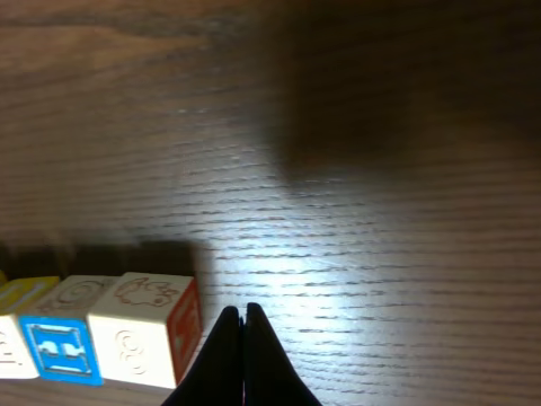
Question: When you look at this picture and think about how far things are from the camera, which would you say is nearer, pixel [80, 248] or pixel [457, 118]? Reply in plain English.
Answer: That would be pixel [457, 118].

Question: Pixel [404, 124]: more than 8 cm from the lens or not?
Answer: yes

Question: Looking at this photo, what's the depth of pixel [52, 27]? Reply in plain English.
Answer: Roughly 12.1 cm from the viewpoint.

Question: How far away from the viewer does pixel [504, 51] sit? Reply in plain English.
Answer: Close to 10.6 cm.

Question: Estimate how far from the lens pixel [182, 337] is. Reply in plain English.
Answer: That's 13.0 cm.

Question: how far is pixel [52, 27] from pixel [504, 51] in real life
Reply in plain English.
Answer: Straight line: 14.3 cm.

Question: I need to know: is pixel [147, 222] over 27 cm from the camera?
Answer: no

